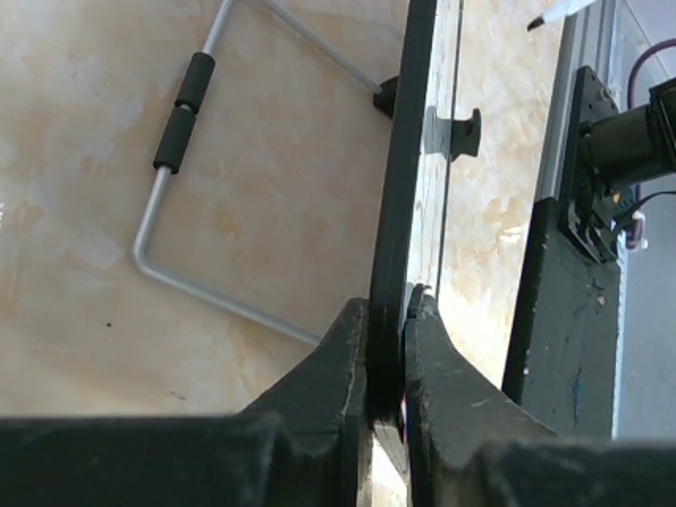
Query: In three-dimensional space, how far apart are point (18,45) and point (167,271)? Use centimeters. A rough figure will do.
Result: roughly 9 centimeters
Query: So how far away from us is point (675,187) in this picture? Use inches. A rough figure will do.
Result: Maybe 27 inches.
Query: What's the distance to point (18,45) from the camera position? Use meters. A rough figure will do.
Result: Point (18,45) sits about 0.22 meters away.
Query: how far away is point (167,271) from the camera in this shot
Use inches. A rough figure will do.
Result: Approximately 9 inches.
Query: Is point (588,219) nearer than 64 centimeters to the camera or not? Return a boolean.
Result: True
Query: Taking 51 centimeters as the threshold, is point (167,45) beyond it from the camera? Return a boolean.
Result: False
